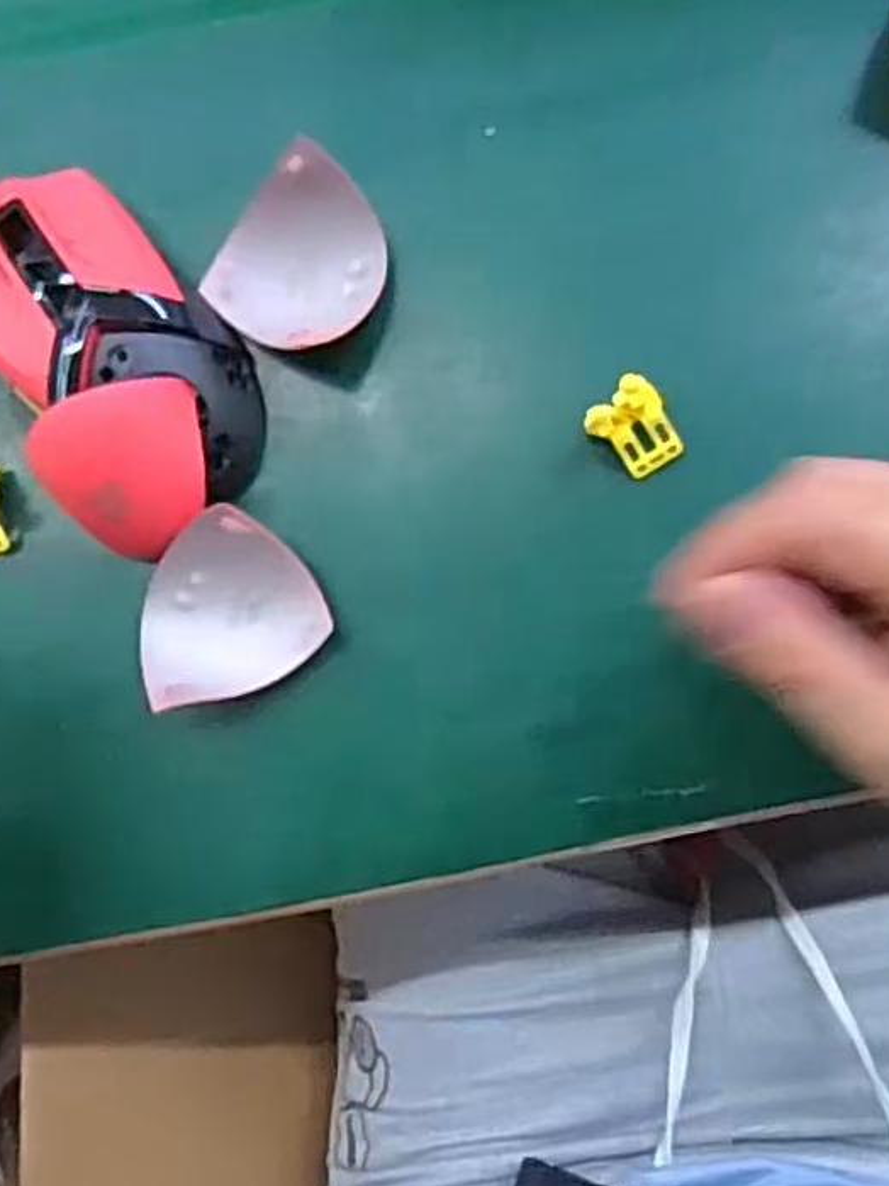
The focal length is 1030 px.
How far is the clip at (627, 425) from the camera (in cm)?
33.1
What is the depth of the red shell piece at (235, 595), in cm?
33.2
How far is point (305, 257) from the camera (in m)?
0.330
